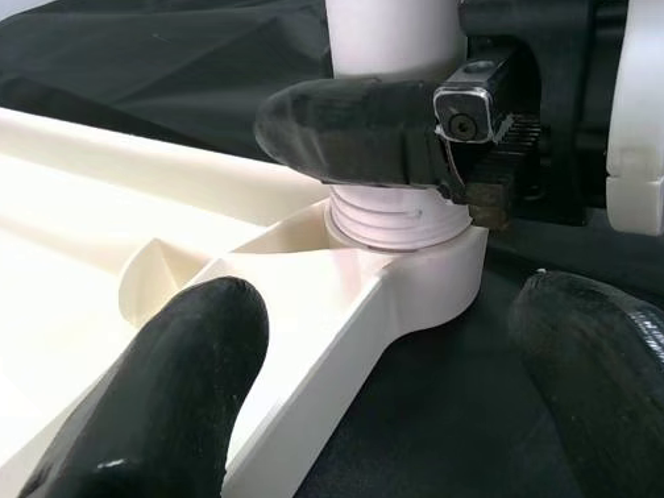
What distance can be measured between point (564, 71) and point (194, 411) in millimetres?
85

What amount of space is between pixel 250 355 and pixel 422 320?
92 mm

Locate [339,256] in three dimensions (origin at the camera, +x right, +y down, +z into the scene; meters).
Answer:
(0.002, 0.002, 0.157)

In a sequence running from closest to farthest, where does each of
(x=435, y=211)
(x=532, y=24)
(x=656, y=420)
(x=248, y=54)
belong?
(x=656, y=420) < (x=532, y=24) < (x=435, y=211) < (x=248, y=54)

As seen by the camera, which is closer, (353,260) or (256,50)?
(353,260)

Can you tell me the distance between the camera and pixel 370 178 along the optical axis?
0.128m

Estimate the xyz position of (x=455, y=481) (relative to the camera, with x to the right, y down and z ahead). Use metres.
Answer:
(0.032, 0.060, 0.134)

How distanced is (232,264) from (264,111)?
0.158 ft

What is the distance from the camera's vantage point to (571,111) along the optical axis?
0.322 feet

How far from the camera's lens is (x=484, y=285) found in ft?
0.614

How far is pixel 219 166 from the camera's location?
197 mm

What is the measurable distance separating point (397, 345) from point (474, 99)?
96 mm

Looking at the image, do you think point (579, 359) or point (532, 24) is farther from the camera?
point (532, 24)

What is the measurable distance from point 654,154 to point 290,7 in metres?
0.379

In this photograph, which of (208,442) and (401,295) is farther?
(401,295)

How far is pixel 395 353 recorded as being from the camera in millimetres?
170

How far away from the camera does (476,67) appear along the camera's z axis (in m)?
0.102

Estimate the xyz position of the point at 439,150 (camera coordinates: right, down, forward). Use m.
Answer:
(0.022, -0.020, 0.111)

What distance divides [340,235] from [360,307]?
0.087 feet

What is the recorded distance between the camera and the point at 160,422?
6.0cm

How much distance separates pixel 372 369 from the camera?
166 millimetres

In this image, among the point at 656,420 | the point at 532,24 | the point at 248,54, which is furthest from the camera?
the point at 248,54

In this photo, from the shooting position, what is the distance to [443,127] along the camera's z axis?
104 mm
